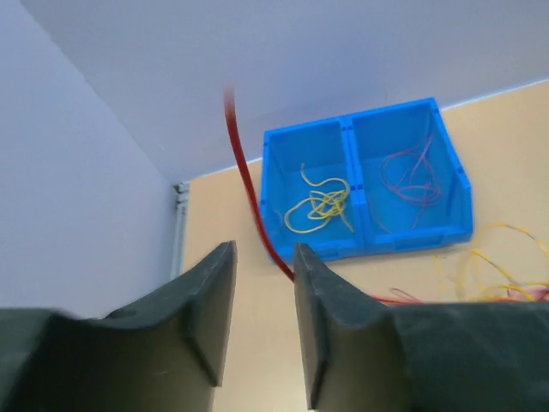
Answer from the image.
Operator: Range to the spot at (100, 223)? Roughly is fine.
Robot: About 51 cm.
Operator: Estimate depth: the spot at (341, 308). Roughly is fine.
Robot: About 7 cm.
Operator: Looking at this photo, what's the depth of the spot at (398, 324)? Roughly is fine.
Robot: About 3 cm.
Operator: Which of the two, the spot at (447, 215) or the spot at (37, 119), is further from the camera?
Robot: The spot at (447, 215).
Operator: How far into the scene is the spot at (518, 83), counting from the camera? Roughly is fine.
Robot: About 67 cm.
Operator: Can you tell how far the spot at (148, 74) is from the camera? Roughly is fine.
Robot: About 58 cm.
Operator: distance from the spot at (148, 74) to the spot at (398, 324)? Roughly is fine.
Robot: About 64 cm.
